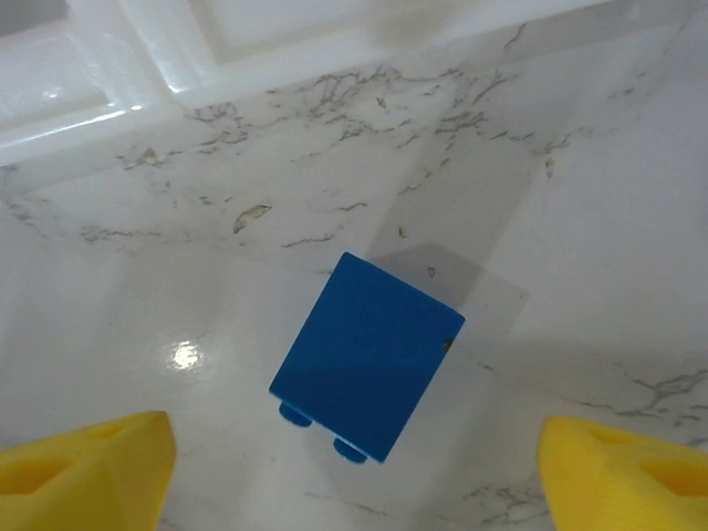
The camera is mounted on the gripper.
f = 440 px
[request] From fingertips to the small blue brick at pixel (367, 356), what's the distance, in centimetres?
[reply] 1.8 cm
